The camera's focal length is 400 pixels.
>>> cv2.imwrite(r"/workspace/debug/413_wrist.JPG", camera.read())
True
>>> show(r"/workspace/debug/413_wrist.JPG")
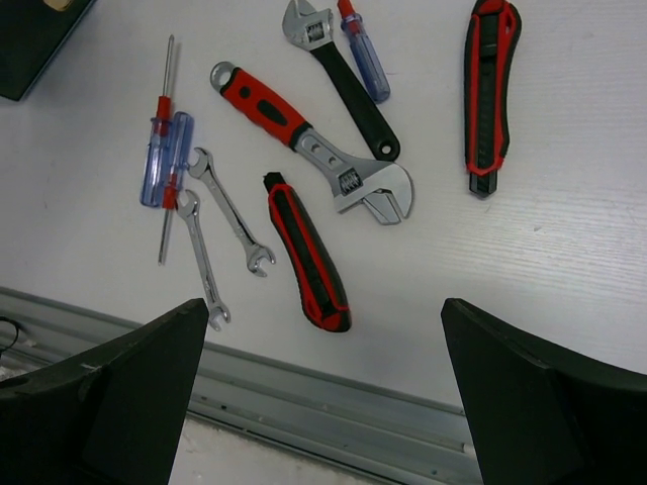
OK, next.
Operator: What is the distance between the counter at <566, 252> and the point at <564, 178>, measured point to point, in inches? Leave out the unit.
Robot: 2.2
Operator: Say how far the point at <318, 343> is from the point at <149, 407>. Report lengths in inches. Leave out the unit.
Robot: 10.4
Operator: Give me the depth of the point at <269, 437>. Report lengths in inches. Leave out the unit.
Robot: 14.9
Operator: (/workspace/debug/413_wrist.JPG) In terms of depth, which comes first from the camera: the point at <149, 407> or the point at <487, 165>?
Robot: point at <149, 407>
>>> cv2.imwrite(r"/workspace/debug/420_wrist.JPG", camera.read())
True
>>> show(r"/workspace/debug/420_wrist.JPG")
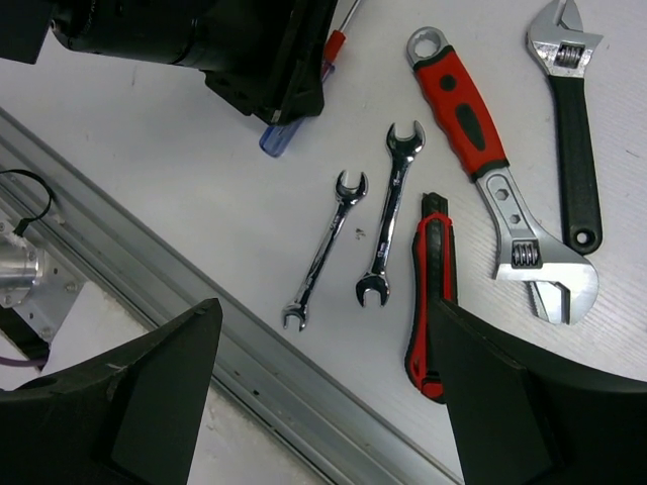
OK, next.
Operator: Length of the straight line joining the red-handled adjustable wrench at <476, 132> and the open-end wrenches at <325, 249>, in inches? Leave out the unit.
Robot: 6.0
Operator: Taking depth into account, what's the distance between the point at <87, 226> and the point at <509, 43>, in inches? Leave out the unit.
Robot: 17.8
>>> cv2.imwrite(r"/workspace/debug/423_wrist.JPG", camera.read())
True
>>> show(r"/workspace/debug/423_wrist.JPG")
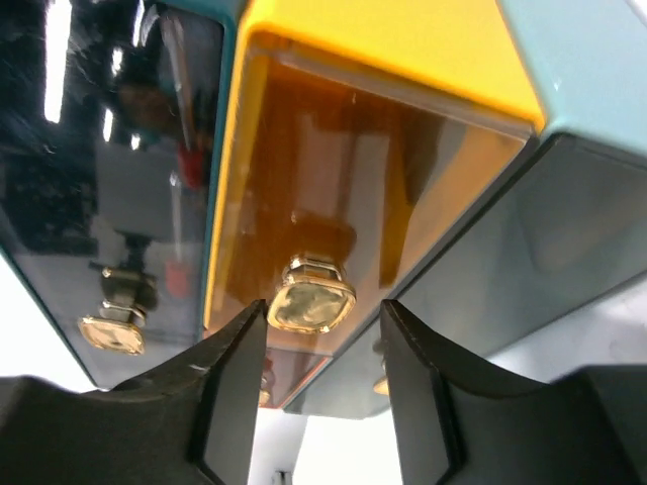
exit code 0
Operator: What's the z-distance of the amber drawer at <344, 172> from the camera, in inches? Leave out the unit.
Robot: 4.0
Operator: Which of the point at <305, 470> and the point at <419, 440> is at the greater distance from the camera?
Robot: point at <305, 470>
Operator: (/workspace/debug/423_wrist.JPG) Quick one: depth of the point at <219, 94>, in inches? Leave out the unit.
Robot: 3.6
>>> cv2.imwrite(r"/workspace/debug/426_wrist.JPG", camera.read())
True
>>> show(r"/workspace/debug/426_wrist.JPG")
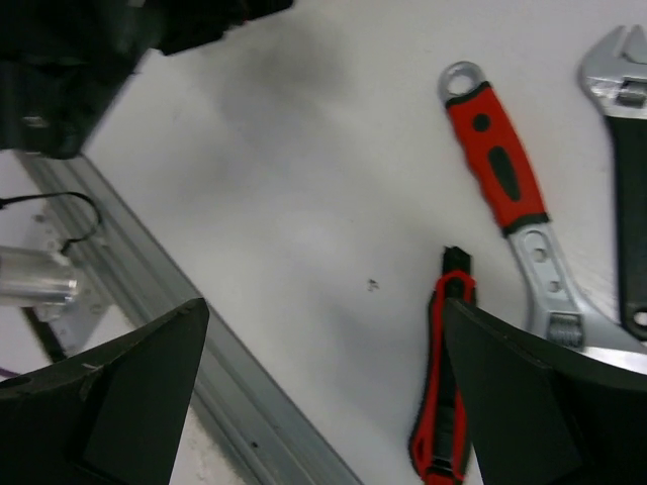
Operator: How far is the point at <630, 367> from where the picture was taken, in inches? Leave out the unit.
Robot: 8.4
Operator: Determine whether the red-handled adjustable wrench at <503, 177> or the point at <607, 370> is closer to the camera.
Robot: point at <607, 370>
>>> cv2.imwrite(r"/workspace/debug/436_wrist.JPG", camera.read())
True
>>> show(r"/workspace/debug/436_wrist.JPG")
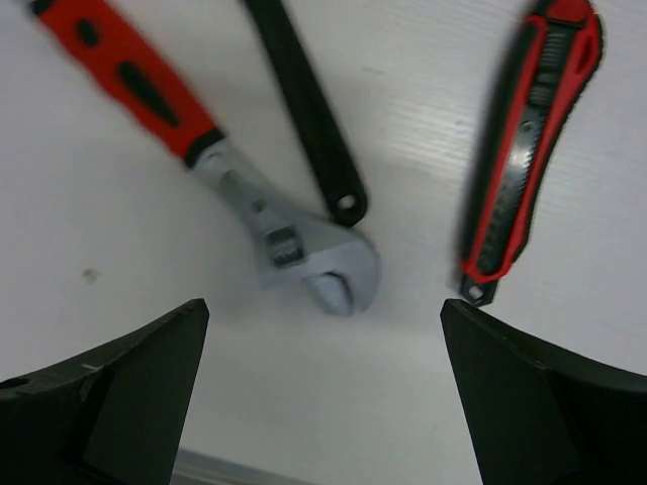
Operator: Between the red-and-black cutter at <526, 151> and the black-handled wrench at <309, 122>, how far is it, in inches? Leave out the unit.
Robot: 4.3
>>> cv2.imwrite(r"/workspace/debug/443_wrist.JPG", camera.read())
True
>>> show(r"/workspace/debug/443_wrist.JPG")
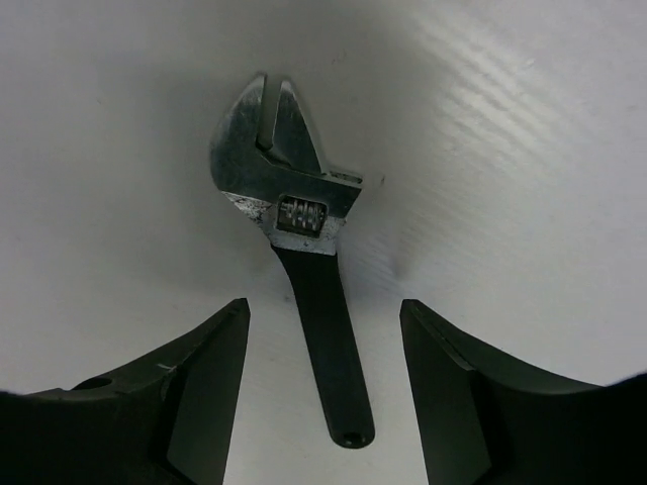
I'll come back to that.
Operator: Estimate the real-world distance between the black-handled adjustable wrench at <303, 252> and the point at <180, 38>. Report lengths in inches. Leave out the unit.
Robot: 3.1
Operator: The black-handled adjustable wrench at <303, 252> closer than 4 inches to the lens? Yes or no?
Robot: no
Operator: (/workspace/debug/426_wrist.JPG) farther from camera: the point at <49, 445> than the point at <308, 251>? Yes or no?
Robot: no
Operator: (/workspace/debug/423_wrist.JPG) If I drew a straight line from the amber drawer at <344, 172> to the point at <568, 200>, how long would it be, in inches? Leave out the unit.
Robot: 2.4
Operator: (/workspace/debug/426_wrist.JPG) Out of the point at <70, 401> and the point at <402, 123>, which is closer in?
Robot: point at <70, 401>
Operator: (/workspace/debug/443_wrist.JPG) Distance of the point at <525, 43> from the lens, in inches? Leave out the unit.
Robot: 4.5
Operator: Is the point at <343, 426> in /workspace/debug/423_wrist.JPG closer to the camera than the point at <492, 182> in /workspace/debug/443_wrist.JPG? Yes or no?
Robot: no
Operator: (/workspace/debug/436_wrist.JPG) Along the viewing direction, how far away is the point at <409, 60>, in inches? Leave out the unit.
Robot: 7.9
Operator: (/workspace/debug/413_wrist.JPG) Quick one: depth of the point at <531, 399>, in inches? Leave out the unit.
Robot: 3.4
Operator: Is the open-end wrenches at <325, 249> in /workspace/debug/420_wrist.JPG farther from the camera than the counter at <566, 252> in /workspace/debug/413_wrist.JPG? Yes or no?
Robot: yes
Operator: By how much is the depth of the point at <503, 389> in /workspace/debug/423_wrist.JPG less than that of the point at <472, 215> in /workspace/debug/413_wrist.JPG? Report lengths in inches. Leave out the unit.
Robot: 9.9
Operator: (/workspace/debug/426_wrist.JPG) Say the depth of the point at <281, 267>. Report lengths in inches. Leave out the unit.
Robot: 13.5
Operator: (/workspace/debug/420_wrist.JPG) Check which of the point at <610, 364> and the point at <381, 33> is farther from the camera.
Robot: point at <381, 33>
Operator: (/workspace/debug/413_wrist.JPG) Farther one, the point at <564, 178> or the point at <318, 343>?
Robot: point at <318, 343>
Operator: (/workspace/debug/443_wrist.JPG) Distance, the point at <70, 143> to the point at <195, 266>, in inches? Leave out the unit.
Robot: 2.4
